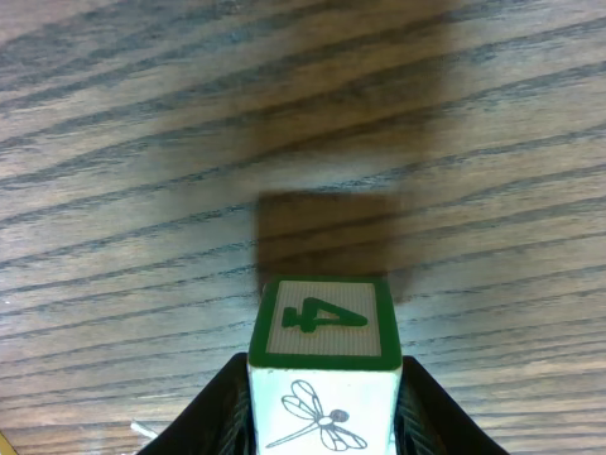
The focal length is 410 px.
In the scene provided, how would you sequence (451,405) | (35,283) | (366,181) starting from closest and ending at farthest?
(451,405) < (366,181) < (35,283)

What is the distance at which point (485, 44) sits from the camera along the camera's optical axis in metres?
0.072

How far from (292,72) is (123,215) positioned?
51mm

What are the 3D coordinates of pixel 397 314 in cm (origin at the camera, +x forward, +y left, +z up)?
(10.7, -2.5, -2.3)

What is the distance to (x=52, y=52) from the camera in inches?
3.14

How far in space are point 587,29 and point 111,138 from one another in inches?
3.71

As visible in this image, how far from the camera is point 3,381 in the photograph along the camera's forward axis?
0.130m

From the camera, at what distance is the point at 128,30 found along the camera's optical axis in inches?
3.02

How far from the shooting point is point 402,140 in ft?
0.273

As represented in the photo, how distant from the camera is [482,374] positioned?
4.58 inches

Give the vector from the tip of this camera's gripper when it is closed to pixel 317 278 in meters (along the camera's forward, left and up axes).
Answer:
(0.005, 0.004, 0.022)

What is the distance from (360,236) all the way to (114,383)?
0.089 meters

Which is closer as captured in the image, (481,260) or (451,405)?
(451,405)

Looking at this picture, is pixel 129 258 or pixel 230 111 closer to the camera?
pixel 230 111

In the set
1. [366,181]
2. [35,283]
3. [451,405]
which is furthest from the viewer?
[35,283]

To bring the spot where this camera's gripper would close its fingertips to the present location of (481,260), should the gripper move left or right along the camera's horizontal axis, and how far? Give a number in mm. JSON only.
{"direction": "right", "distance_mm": 36}

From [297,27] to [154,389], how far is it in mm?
110

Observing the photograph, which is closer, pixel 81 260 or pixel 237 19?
pixel 237 19

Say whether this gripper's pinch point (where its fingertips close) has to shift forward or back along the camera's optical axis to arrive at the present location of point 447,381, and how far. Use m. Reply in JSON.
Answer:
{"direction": "forward", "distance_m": 0.024}

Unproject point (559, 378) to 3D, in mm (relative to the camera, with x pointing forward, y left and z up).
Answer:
(115, -76, -45)

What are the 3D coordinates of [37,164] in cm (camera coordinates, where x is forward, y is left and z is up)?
(9.2, 5.7, 1.3)

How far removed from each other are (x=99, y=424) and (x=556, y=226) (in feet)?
0.487

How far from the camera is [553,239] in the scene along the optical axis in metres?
0.092

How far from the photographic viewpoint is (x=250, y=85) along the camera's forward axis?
80 mm

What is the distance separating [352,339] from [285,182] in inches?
1.41

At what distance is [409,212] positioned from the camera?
0.300 ft

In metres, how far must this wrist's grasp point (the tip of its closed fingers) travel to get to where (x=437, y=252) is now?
0.038
